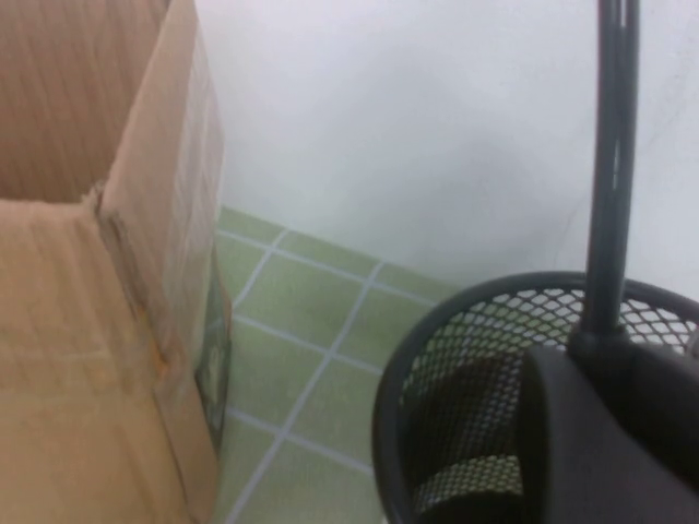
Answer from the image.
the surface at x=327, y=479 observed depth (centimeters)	25.0
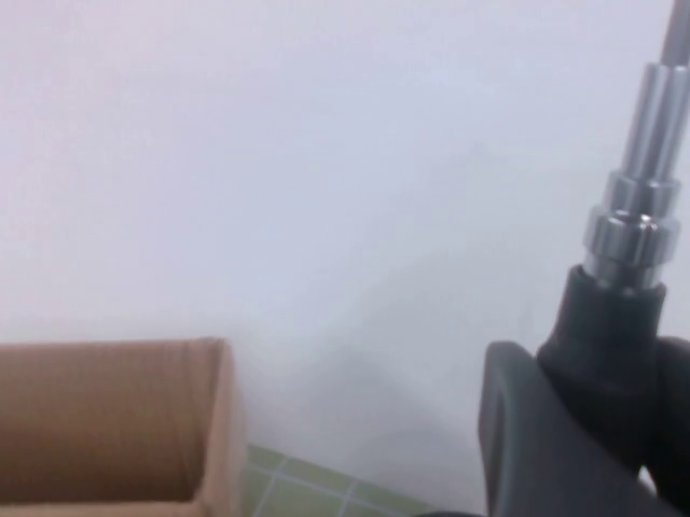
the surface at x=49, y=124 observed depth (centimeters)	36.0
